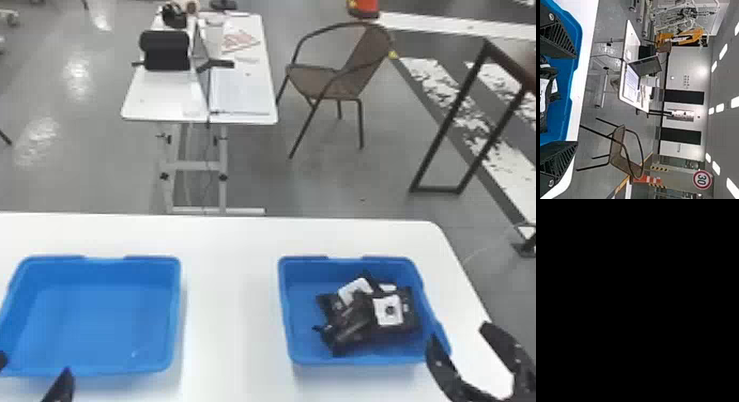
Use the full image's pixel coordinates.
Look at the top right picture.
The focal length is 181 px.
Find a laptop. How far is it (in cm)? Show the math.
Location: (645, 66)
Endpoints: (623, 93), (653, 55)
Apparent size = sqrt((653 - 623)^2 + (93 - 55)^2) = 48 px
True size ≈ 34.5 cm
Depth = focal length * true size / apparent size = 181 * 34.5 / 48 = 130.1 cm
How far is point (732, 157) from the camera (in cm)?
520.7
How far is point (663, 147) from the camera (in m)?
8.918
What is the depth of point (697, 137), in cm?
869.9
